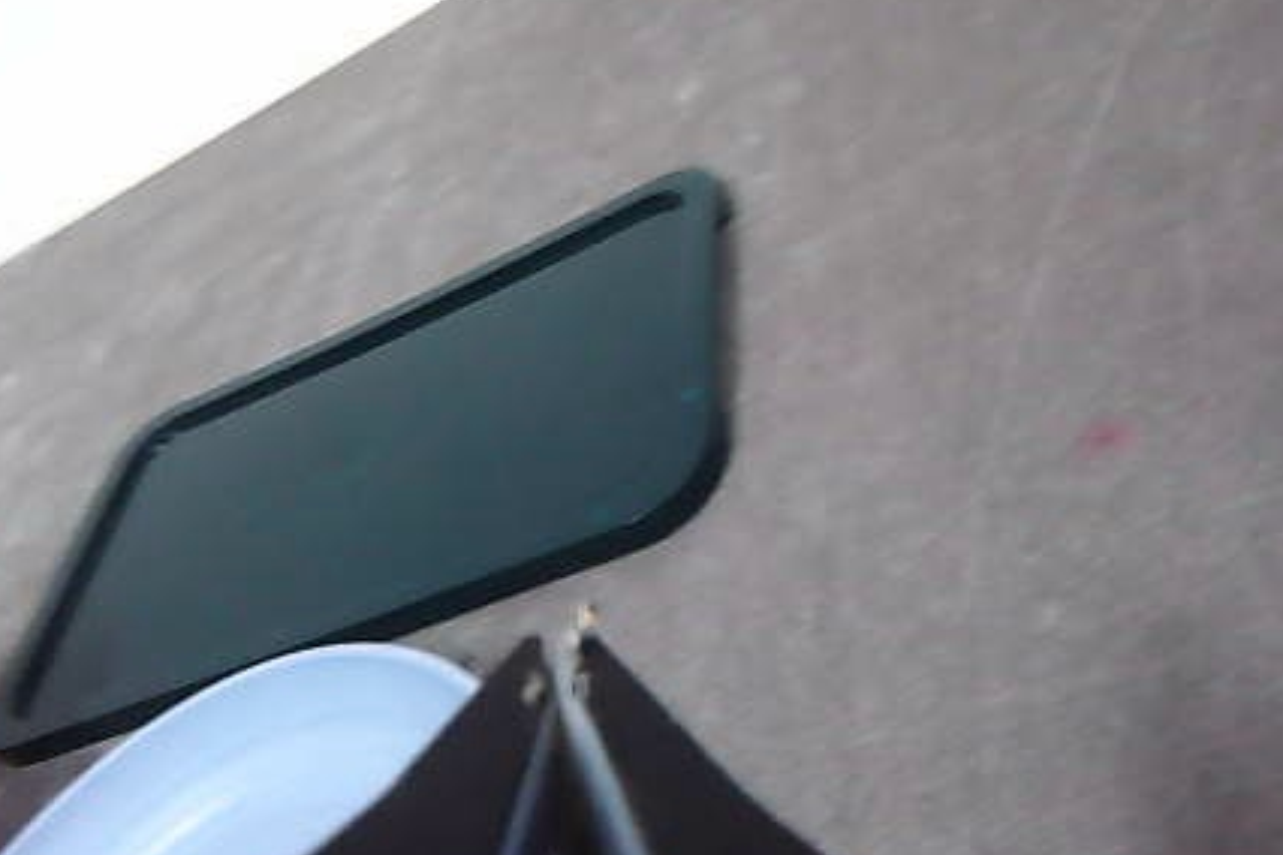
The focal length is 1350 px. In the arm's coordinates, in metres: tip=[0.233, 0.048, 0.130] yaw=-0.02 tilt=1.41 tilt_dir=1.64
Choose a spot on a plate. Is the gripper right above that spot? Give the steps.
Plate: at (221, 805)
Going straight down, the gripper lands: below the image
Offset right in the image ≈ -0.165 m
Offset up in the image ≈ 0.153 m
Image right, in the arm's axes = (cos(yaw), sin(yaw)) = (cos(-0.02), sin(-0.02)) = (1.000, -0.020)
Image up, in the arm's axes = (-sin(yaw), cos(yaw)) = (0.020, 1.000)
Move = offset right * image right + offset up * image up = -0.165 * (1.000, -0.020) + 0.153 * (0.020, 1.000) = (-0.162, 0.156) m
Target = tip + move = (0.233, 0.048) + (-0.162, 0.156) = (0.071, 0.204) m
Length of the move = sqrt((-0.162)^2 + 0.156^2) = 0.225 m
Lined up (within 0.02 m)? 0.225 >= 0.02, so no
